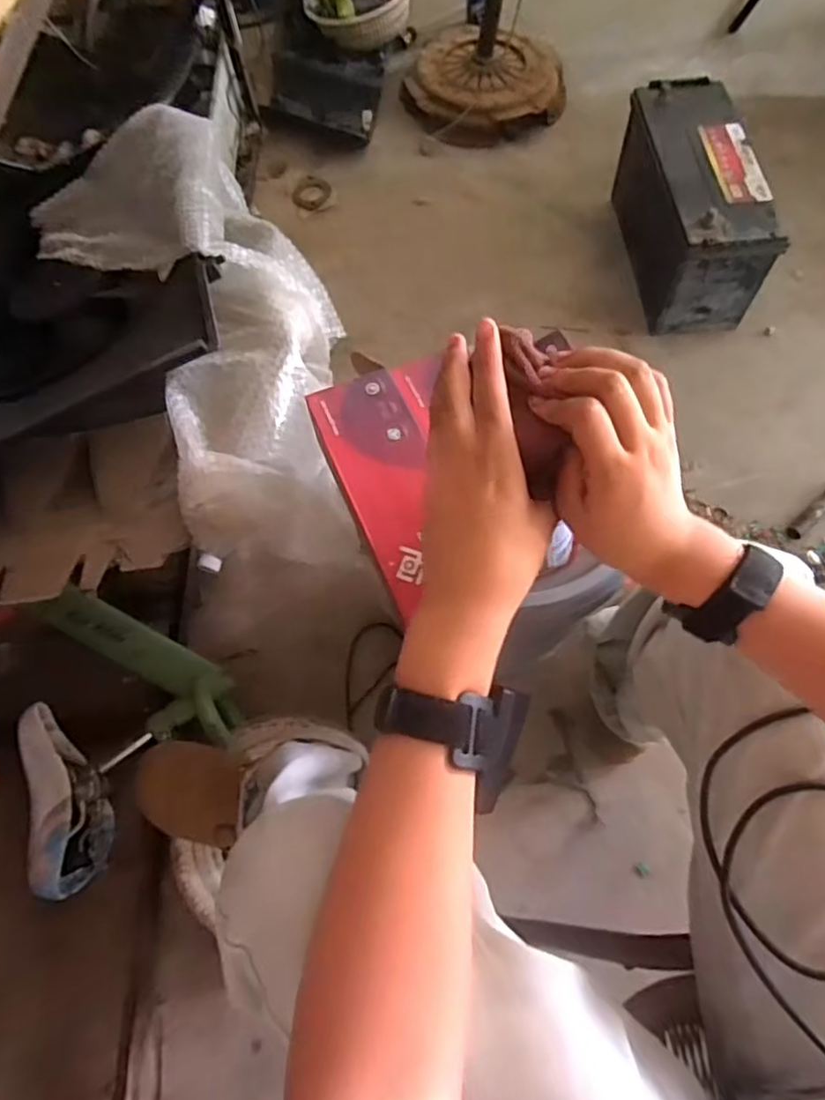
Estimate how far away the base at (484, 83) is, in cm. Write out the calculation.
Opposite edges: (402, 86), (566, 86)
Actual size ≈ 36.2 cm
Apparent size = 566 - 402 = 164 px
Focal length ≈ 650 px
Distance = focal length * actual size / apparent size = 650 * 36.2 / 164 = 143.5 cm
